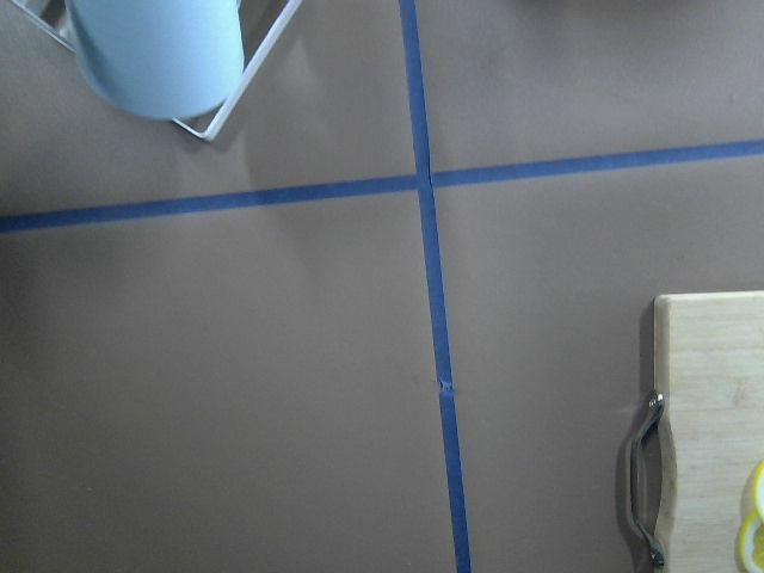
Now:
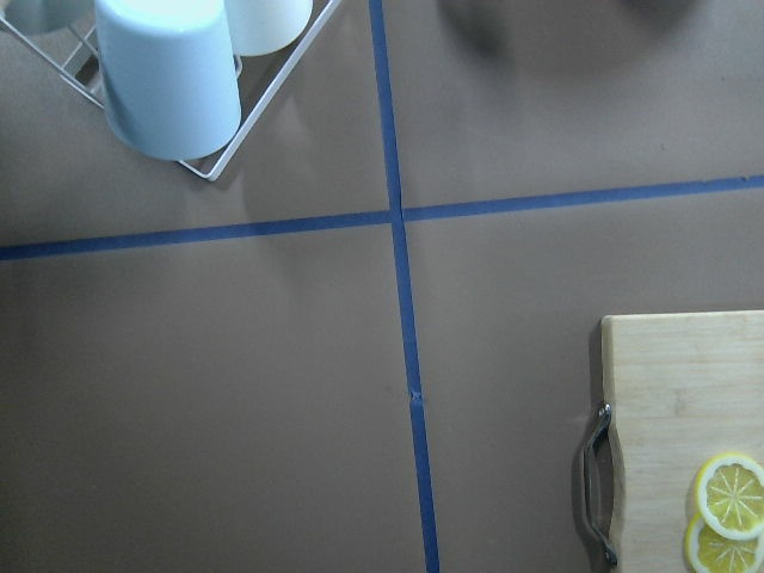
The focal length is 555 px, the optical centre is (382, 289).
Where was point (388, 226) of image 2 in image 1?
[414, 193]
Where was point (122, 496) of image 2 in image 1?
[120, 497]
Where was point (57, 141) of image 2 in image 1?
[25, 94]
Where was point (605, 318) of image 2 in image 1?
[660, 298]
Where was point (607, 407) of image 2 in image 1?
[659, 398]
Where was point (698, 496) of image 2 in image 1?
[756, 493]
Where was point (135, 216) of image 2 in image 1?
[121, 183]
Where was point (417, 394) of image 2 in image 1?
[447, 384]
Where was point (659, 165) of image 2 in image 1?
[727, 121]
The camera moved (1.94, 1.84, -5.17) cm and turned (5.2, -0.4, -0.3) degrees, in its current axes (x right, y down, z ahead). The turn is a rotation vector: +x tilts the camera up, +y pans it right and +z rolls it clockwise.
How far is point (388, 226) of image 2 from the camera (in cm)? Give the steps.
Same point in image 1: (414, 193)
Lens distortion: small
Without the rotation = (414, 193) rotated by (-5.2, 0.4, 0.3) degrees = (418, 244)
Disparity in x = 418 - 388 = 30 px
Pixels from centre = 418 - 382 = 36 px
Depth = (focal length × move right - pixels from centre × move ahead) / disparity = (555 × 1.94 - 36 × (-5.17)) / 30 = (1076.7 - (-186.12)) / 30 = 1262.82 / 30 = 42.1 cm
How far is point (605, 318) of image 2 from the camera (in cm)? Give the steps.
Same point in image 1: (660, 298)
Lens distortion: small
Without the rotation = (660, 298) rotated by (-5.2, 0.4, 0.3) degrees = (666, 350)
Disparity in x = 666 - 605 = 61 px
Pixels from centre = 666 - 382 = 284 px
Depth = (focal length × move right - pixels from centre × move ahead) / disparity = (555 × 1.94 - 284 × (-5.17)) / 61 = (1076.7 - (-1468.28)) / 61 = 2544.98 / 61 = 41.7 cm
